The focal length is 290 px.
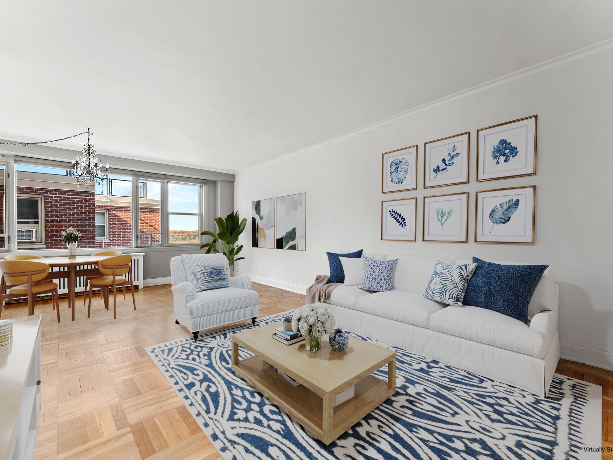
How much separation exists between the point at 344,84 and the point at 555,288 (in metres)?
2.64

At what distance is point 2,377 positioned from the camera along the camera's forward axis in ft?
4.03

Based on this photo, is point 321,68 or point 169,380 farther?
point 321,68

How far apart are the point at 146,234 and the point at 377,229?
4864 mm

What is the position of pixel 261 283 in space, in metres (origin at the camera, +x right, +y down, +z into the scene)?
(-0.96, 1.14, 6.23)

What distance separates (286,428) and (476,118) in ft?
11.1

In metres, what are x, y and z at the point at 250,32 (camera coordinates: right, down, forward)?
(-0.43, -1.49, 2.20)

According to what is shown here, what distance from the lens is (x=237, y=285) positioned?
360cm

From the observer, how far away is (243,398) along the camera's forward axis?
2015mm

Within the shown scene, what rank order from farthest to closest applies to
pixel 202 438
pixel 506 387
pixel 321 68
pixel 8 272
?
pixel 8 272 → pixel 321 68 → pixel 506 387 → pixel 202 438

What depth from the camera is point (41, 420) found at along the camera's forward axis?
1758 millimetres

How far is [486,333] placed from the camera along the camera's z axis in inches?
91.7

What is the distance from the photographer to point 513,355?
221cm

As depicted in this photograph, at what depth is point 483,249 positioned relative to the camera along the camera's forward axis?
317 centimetres

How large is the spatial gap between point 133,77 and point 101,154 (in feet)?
10.9

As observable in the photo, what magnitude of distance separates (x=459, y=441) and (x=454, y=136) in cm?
292

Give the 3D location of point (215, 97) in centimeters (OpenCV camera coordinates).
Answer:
(-102, -148, 324)

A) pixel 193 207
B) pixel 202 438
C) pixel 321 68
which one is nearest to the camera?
pixel 202 438

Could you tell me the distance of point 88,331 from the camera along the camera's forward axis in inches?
130

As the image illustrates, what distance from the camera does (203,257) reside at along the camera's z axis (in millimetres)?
3603

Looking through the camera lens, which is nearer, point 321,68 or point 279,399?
point 279,399

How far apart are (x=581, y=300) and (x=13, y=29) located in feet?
16.5

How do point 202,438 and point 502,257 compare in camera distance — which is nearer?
point 202,438
